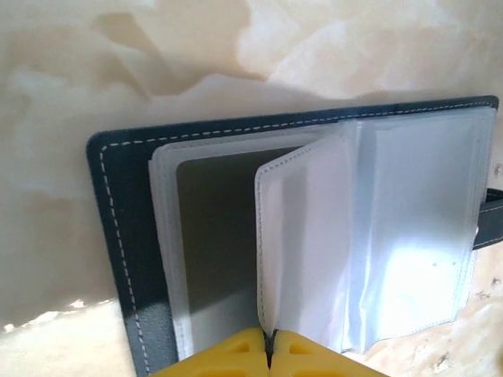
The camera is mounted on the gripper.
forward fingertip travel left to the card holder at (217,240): 0.02 meters
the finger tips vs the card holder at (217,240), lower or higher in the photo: Lower
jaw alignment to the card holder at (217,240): Left: 0.02 meters, up: 0.02 meters
